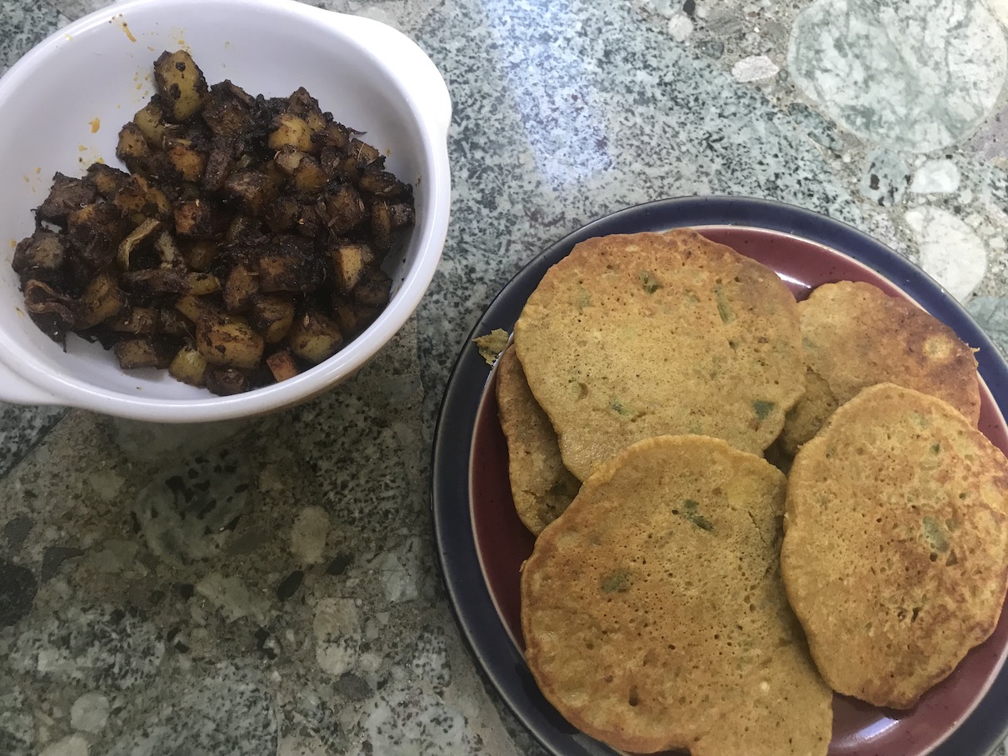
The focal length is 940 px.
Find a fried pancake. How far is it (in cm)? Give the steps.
Pixel: (659, 346)
Endpoints: (516, 346), (800, 346)
Span in the image = 800 - 516 = 284 px
Physical span ≈ 12.0 cm
Distance from the camera = focal length × physical span / span in the image = 940 × 12.0 / 284 = 39.7 cm
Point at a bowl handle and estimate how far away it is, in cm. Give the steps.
Pixel: (403, 65)
Endpoints: (305, 6), (451, 112)
Span in the image = √((451 - 305)² + (112 - 6)²) = 180 px
Physical span ≈ 7.1 cm
Distance from the camera = focal length × physical span / span in the image = 940 × 7.1 / 180 = 37.1 cm
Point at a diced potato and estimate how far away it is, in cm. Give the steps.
Pixel: (179, 85)
Endpoints: (171, 52), (190, 117)
Span in the image = √((190 - 171)² + (117 - 52)²) = 68 px
Physical span ≈ 2.6 cm
Distance from the camera = focal length × physical span / span in the image = 940 × 2.6 / 68 = 35.9 cm
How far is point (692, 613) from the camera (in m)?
0.374
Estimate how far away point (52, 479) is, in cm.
43.0
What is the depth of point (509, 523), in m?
0.407
